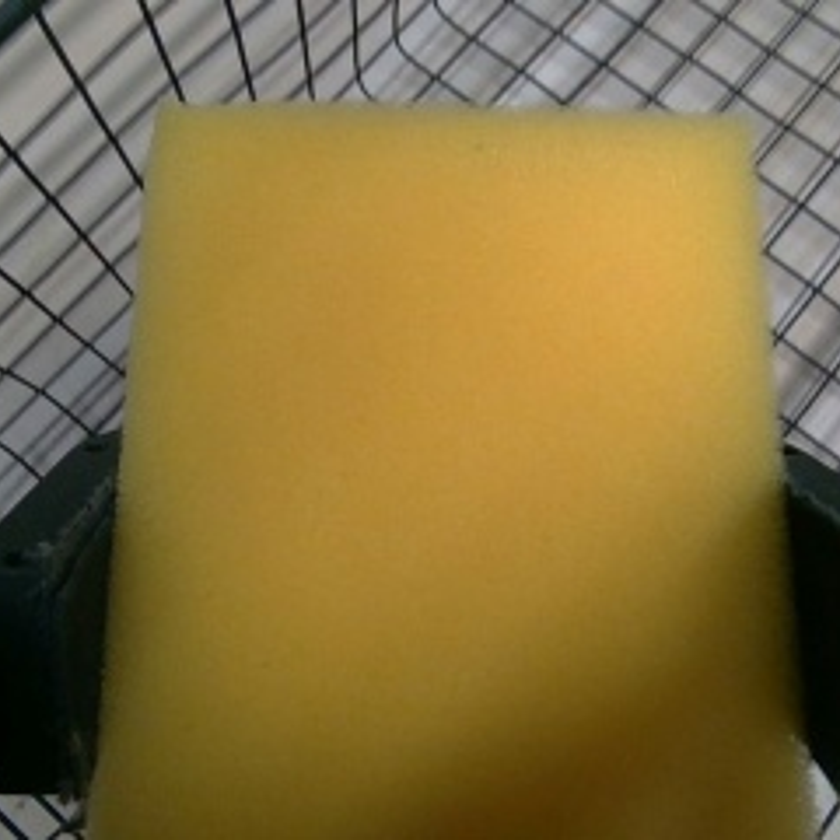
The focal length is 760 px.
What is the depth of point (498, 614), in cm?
7.2
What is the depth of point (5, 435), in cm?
15.2
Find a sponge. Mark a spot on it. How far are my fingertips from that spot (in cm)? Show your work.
Where the fingertips would meet: at (425, 470), depth ≈ 11.4 cm
Sponge: at (442, 474), depth ≈ 7.4 cm
Ahead = object depth − fingertip depth = 7.4 − 11.4 = -4.0 cm
Right of the fingertips ≈ -0.2 cm
Down from the fingertips ≈ -0.2 cm
Distance = √(ahead² + right² + down²) = √((-4.0)² + (-0.2)² + (-0.2)²) = 4.0 cm
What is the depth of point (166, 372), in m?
0.075
